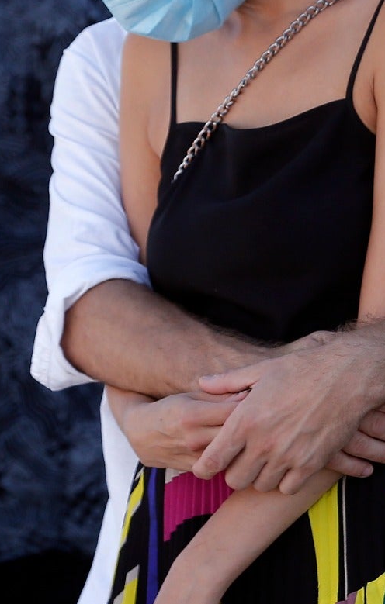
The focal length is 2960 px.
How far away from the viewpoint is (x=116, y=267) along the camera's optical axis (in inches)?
143

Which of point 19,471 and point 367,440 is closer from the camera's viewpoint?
point 367,440

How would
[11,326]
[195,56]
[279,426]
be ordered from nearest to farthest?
1. [279,426]
2. [195,56]
3. [11,326]

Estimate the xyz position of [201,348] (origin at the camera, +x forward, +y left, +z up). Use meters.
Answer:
(3.30, -0.01, -0.05)

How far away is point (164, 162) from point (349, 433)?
24.9 inches

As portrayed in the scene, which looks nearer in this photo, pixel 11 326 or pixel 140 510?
pixel 140 510

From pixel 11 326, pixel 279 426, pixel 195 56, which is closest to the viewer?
pixel 279 426

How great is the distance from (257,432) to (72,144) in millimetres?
911

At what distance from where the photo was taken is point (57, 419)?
4.84 m

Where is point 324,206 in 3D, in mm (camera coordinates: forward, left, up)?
(3196, -143, 103)

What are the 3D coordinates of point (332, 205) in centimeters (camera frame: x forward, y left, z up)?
(319, -15, 10)

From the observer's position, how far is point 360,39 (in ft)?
10.5

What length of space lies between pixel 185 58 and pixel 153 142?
0.11 metres

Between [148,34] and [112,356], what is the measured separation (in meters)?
0.38

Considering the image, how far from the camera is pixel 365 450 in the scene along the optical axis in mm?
3080

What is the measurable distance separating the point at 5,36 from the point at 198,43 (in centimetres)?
127

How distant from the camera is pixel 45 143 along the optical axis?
4.79 m

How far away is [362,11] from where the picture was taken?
3241mm

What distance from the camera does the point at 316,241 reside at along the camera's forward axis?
320 centimetres

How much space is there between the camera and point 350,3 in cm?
328

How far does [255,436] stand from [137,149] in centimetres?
72

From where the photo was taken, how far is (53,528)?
4852mm
